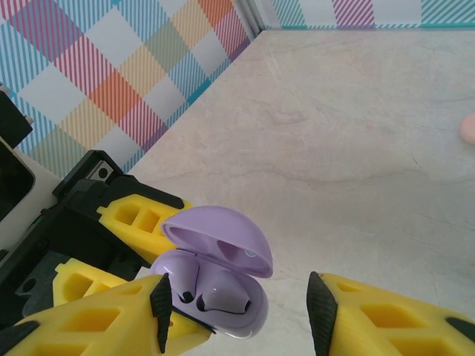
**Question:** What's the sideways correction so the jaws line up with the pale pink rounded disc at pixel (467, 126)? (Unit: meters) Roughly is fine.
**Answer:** Right 0.28 m.

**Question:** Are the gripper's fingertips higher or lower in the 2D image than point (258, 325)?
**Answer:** Higher.

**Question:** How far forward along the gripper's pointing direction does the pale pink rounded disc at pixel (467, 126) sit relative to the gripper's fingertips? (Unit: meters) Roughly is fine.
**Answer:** 0.27 m.

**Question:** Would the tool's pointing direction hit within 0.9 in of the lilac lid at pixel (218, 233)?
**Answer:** Yes.

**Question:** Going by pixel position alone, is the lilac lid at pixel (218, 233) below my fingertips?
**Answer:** No.

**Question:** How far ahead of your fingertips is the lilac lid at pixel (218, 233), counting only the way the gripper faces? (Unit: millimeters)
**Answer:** 16 mm.

